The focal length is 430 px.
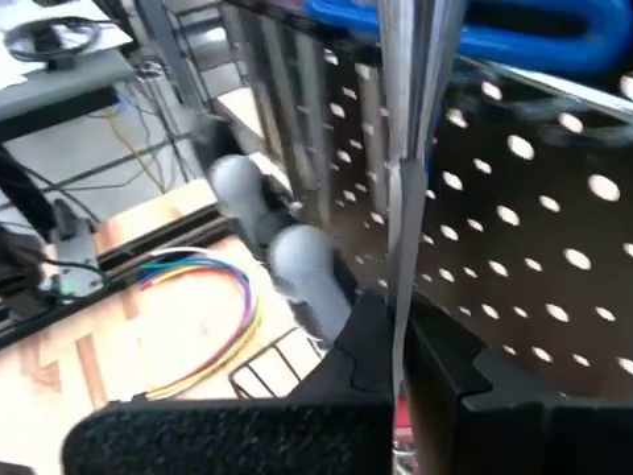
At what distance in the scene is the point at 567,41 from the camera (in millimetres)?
89

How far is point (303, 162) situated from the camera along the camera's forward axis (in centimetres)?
22.9

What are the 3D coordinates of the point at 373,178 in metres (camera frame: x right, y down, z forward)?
(0.026, -0.026, 0.185)

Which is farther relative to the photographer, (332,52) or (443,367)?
(332,52)

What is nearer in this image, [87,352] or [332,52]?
[332,52]

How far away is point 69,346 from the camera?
57.6 cm

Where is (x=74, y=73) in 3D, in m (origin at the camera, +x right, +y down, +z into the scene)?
(-0.434, -0.297, 0.811)

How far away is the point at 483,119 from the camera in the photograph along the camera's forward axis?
0.403 feet

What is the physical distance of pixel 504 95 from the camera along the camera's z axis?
112 mm

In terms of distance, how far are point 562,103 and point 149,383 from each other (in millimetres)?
525

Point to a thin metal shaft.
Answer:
(405, 172)

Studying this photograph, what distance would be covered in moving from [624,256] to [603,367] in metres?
0.044

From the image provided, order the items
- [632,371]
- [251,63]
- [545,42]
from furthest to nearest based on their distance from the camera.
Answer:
[251,63] → [632,371] → [545,42]

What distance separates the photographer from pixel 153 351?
0.544m

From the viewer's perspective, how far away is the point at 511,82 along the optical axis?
0.355 ft

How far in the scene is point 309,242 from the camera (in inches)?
6.58

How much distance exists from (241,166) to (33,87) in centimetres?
77.1
